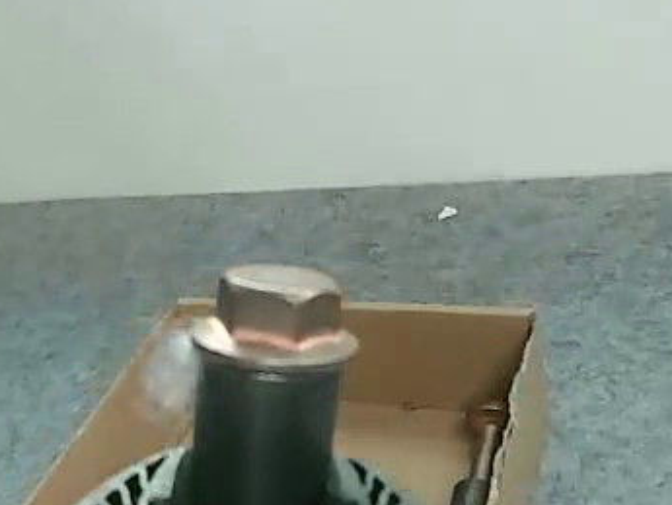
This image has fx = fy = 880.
Relative to the dark sleeve at <254, 422>, pixel <37, 410> is further back by 0.31 m.
The distance from the dark sleeve at <254, 422> to pixel <37, 410> is 0.34 m.
The range from the camera to pixel <472, 119> is 0.46 m.
Pixel <98, 246> is at a depth of 0.54 m.
Pixel <410, 174> has a depth from the camera of 0.50 m.
In camera coordinates, pixel <30, 10> has a depth of 0.52 m.
Relative to the camera, pixel <277, 67> sits at a depth of 0.48 m.
